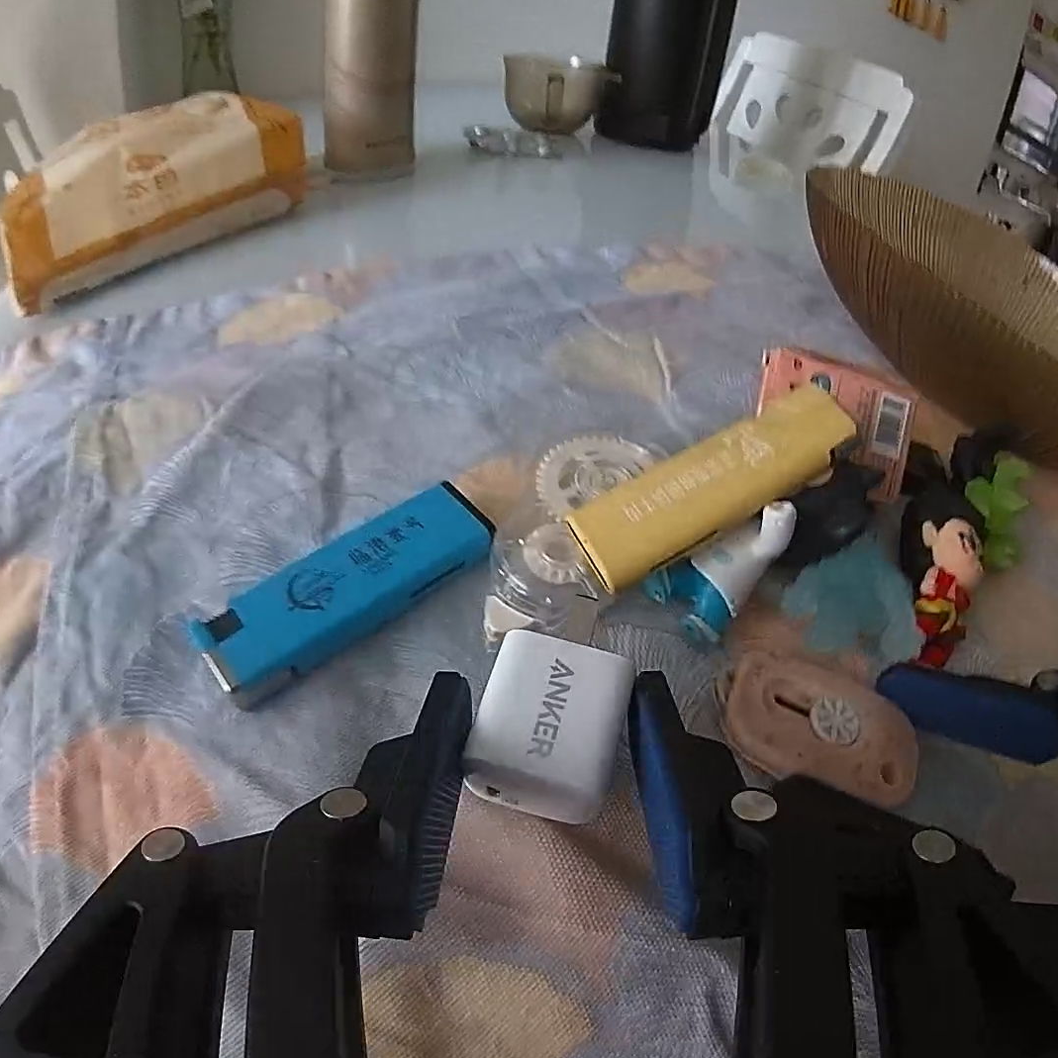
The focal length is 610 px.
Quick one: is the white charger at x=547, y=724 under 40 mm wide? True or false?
true
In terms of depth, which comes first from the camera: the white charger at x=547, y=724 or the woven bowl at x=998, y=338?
Pretty sure it's the white charger.
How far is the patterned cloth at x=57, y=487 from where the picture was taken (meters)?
I'd estimate 0.161 m.
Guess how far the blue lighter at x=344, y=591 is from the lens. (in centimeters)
It's roughly 13.9 cm from the lens.
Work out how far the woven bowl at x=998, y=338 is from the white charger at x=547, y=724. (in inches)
Looks like 7.9 in.
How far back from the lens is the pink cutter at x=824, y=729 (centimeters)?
Roughly 12.9 cm.
